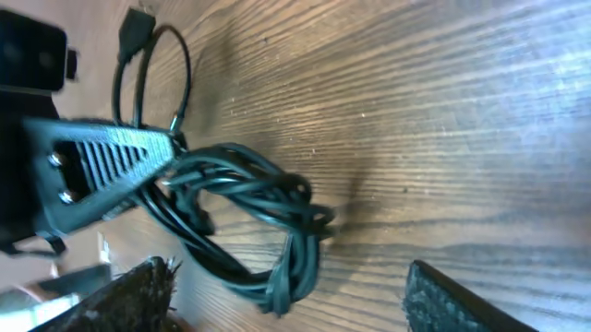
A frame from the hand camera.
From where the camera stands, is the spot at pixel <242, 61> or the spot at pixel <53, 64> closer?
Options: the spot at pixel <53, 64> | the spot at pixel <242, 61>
the spot at pixel <53, 64>
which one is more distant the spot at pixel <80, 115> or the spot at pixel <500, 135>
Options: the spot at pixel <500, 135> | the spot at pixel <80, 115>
the spot at pixel <80, 115>
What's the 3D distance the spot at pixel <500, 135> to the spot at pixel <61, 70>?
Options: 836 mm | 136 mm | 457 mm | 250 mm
250 mm
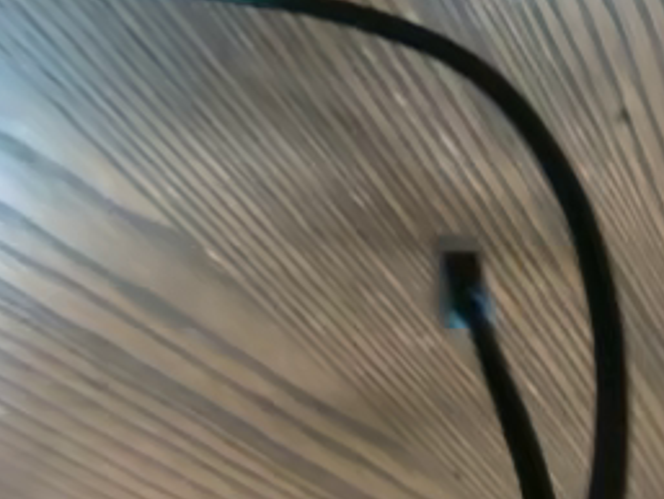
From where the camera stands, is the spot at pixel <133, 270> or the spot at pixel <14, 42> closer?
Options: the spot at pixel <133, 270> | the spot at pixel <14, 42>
the spot at pixel <14, 42>
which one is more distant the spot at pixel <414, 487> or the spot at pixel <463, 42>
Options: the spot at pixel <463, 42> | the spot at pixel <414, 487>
the spot at pixel <414, 487>
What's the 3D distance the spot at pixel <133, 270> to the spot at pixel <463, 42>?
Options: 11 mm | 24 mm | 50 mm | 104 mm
104 mm
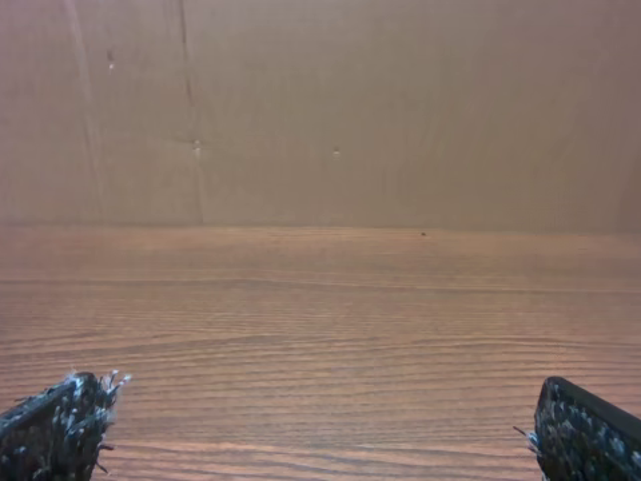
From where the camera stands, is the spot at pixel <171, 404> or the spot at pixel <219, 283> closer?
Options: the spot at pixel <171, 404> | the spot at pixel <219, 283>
the spot at pixel <171, 404>
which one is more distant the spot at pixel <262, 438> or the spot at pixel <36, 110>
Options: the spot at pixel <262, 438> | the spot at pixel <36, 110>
the spot at pixel <36, 110>
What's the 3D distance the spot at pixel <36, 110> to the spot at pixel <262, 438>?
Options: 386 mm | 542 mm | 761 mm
542 mm
